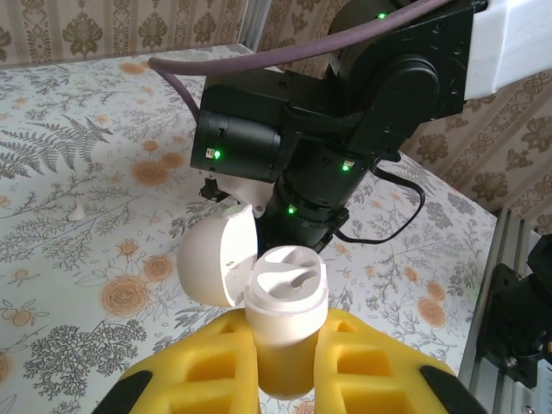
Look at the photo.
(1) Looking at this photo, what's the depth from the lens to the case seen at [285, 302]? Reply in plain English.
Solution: From the viewpoint of this photo, the case seen at [285, 302] is 7.5cm away.
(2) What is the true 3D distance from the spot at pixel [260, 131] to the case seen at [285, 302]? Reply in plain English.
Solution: The estimated distance from the case seen at [285, 302] to the spot at pixel [260, 131] is 15.1cm.
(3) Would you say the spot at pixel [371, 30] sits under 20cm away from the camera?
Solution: Yes.
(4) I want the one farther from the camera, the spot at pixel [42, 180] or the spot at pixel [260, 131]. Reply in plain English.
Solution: As for the spot at pixel [42, 180] and the spot at pixel [260, 131], the farther away is the spot at pixel [42, 180].
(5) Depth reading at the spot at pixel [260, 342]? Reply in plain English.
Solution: From the look of it, the spot at pixel [260, 342] is 7.8cm from the camera.
